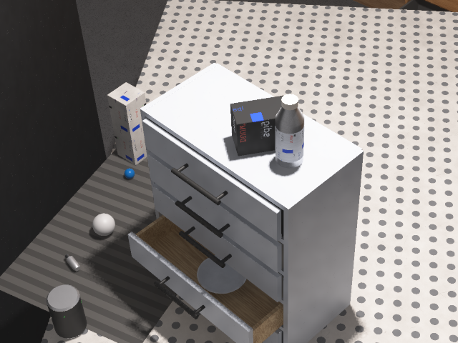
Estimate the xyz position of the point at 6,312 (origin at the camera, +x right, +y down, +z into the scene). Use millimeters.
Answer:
(-679, 430, 2639)

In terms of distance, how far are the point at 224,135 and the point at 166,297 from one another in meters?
0.509

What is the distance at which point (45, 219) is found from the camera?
114.91 inches

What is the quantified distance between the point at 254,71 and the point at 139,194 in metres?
0.606

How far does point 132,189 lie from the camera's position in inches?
90.89

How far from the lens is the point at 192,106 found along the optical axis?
1.791m

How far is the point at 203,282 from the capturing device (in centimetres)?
191.5

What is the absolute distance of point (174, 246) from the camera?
201.2cm

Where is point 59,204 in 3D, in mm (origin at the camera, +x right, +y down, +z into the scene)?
(-597, 114, 3043)

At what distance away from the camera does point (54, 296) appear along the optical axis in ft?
6.301

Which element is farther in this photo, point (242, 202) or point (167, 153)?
point (167, 153)

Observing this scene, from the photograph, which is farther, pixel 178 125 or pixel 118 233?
pixel 118 233

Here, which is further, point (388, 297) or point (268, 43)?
point (268, 43)

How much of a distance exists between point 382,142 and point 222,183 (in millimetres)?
853

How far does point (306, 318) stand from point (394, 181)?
580 mm

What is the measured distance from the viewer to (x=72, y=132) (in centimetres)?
313.0

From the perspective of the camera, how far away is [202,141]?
5.616ft
